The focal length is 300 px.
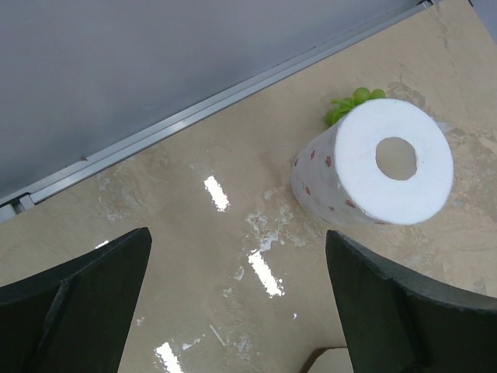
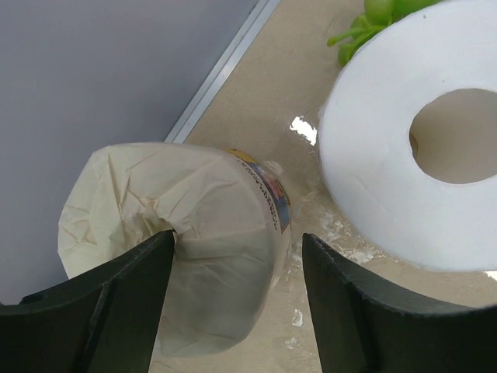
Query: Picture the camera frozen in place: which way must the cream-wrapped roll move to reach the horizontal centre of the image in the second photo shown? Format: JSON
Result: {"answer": "right"}
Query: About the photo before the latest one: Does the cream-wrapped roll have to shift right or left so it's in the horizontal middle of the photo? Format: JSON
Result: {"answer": "left"}
